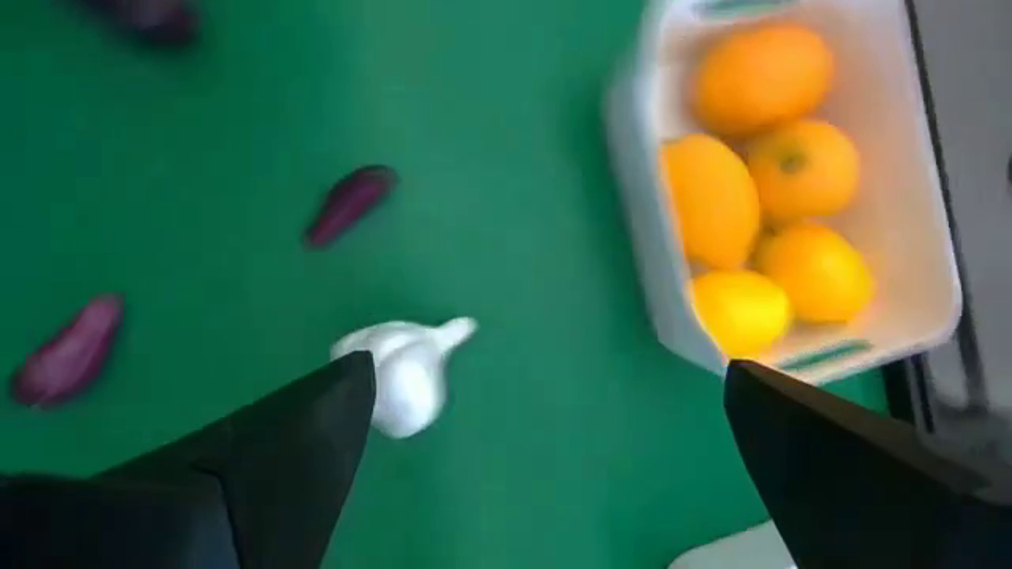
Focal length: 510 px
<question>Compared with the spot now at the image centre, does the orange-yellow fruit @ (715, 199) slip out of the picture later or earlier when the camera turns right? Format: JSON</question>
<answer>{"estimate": "later"}</answer>
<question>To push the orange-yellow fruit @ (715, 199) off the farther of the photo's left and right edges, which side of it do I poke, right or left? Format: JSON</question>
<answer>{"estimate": "right"}</answer>
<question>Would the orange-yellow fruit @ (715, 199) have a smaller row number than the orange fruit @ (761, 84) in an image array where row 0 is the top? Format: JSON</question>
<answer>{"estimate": "no"}</answer>
